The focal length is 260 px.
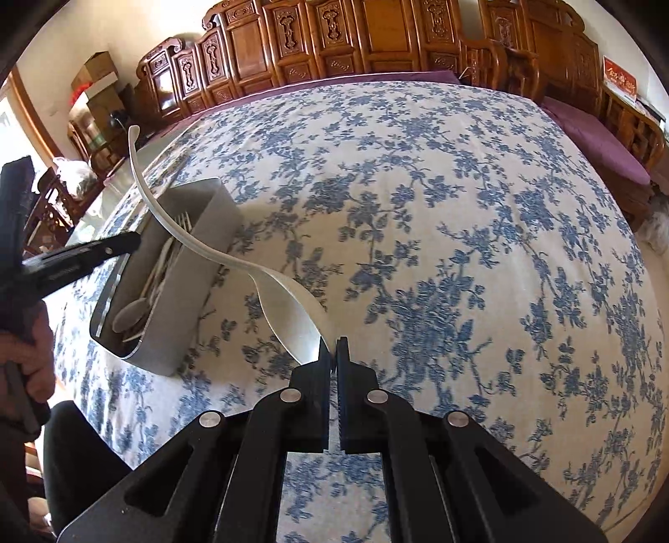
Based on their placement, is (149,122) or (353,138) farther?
(149,122)

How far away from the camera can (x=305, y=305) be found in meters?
0.13

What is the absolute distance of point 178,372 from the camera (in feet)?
0.63

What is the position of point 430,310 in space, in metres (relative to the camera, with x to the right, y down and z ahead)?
(0.072, 0.021, 0.180)

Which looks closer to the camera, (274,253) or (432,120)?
(274,253)

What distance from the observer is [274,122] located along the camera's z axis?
42.9cm

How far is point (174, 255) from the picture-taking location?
26.4 cm

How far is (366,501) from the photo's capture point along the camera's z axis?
4.69 inches

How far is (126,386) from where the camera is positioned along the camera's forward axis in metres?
0.19

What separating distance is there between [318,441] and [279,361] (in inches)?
4.92

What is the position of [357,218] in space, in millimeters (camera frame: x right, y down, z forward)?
(23, -61, 242)

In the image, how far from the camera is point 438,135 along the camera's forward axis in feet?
1.00

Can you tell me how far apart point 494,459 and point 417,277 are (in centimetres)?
16.1

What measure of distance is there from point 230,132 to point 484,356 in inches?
23.28

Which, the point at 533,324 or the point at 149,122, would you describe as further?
the point at 149,122

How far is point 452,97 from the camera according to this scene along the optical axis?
38.2cm

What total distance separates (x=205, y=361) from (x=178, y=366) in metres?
0.03

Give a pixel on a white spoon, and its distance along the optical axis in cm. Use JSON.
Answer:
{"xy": [288, 313], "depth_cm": 13.9}
